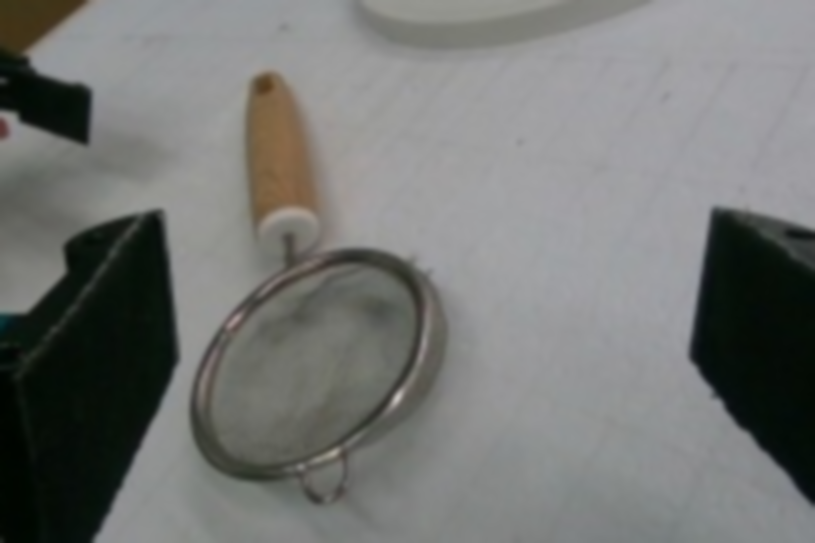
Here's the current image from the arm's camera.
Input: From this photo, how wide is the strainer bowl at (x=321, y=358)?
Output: about 6.9 centimetres
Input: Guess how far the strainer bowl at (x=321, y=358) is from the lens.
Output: about 19.6 centimetres
